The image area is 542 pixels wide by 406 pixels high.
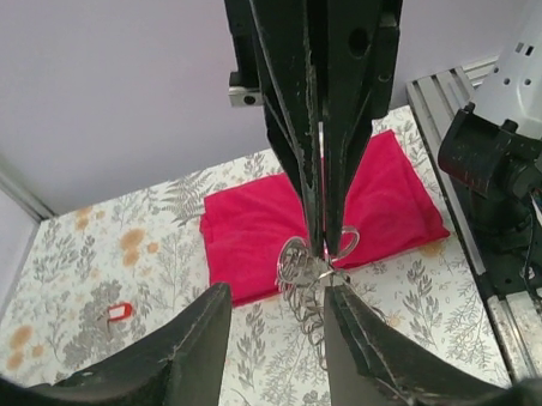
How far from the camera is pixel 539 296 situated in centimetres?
45.1

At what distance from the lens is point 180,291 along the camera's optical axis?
0.647 m

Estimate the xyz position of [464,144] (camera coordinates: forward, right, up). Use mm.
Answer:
(450, 188, 57)

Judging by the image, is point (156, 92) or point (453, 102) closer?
point (453, 102)

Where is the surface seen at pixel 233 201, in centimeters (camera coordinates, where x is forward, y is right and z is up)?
(69.6, -5.5, 0.1)

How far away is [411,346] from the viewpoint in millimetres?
91

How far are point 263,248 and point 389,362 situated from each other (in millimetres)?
536

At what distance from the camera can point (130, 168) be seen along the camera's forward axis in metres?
0.881

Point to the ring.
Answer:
(313,276)

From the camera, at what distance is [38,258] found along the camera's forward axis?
0.829 m

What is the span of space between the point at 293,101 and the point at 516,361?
0.386 metres

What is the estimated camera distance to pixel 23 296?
0.772 meters

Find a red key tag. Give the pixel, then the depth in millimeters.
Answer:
(119, 314), 657 millimeters

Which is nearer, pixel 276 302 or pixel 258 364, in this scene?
pixel 258 364

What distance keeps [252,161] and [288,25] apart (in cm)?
61.7

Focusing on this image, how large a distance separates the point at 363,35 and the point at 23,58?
709mm

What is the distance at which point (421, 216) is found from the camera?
22.16 inches

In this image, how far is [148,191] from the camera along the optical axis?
0.843 m

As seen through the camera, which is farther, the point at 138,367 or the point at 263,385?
the point at 263,385
